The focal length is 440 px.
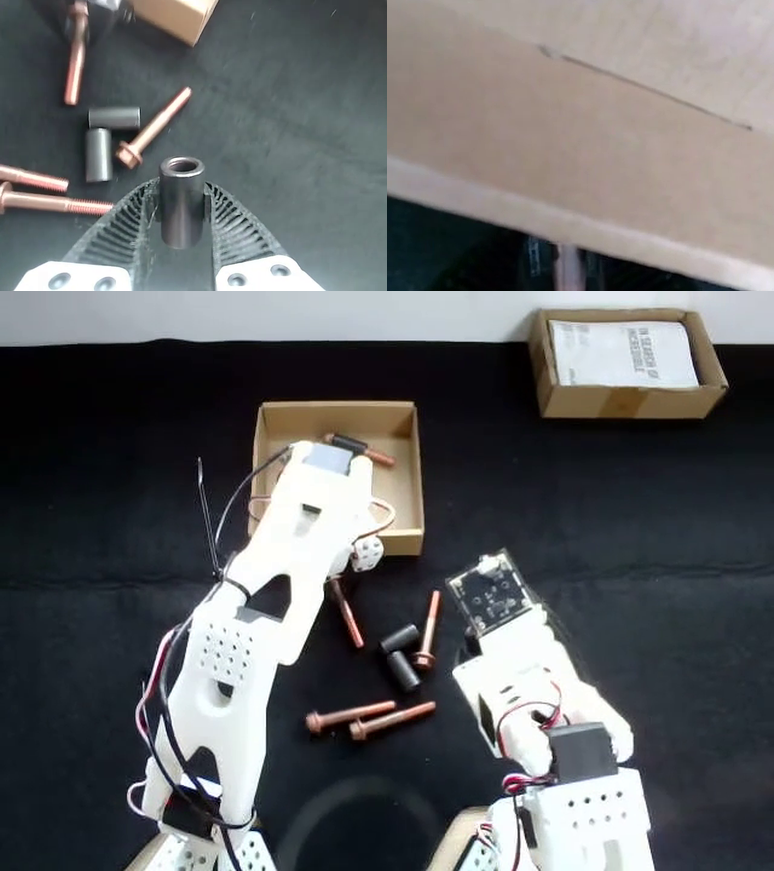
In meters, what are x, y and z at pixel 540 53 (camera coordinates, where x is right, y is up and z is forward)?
(-0.008, 0.019, 0.090)

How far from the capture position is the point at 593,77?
91 millimetres

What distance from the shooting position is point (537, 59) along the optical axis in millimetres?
88

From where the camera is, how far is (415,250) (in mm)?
134

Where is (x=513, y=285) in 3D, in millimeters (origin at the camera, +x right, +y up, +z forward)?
(-14, -30, 94)

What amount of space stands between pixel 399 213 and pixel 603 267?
6.4cm

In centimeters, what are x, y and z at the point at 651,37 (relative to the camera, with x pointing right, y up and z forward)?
(1.4, 2.1, 8.5)

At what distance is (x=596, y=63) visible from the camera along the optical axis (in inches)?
3.53

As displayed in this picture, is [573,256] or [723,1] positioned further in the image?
[573,256]

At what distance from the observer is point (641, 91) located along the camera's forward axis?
93 millimetres

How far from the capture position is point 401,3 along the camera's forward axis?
0.085 m

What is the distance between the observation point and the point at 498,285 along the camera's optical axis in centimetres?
9.2

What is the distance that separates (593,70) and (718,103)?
0.090 ft

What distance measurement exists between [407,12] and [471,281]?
5.4 centimetres

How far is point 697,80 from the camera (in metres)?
0.089

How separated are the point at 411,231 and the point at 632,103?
7.9 cm

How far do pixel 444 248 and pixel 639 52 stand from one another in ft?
0.274

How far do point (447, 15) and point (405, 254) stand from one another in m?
0.081

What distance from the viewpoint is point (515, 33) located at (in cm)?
8.8
